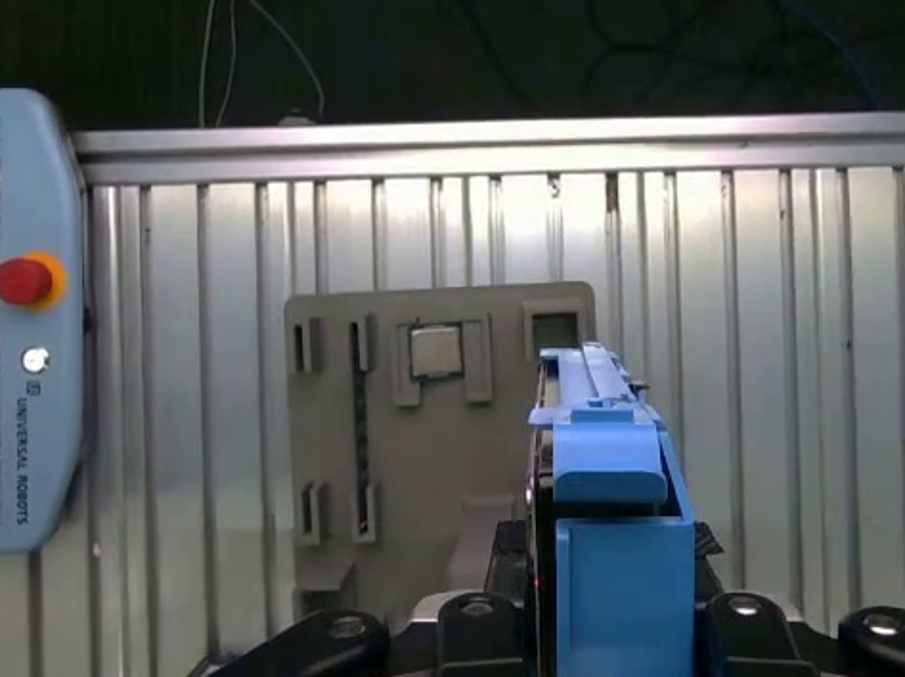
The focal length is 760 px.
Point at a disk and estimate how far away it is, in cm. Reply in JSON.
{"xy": [609, 561], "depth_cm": 11.4}
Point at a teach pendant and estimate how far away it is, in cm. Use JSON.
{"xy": [0, 314], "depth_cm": 47.9}
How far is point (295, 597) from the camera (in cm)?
47.2
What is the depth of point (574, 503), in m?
0.118
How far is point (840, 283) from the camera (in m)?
0.526
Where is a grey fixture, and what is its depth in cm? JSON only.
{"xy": [439, 431], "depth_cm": 50.7}
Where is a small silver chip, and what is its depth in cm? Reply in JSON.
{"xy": [439, 349], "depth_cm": 50.0}
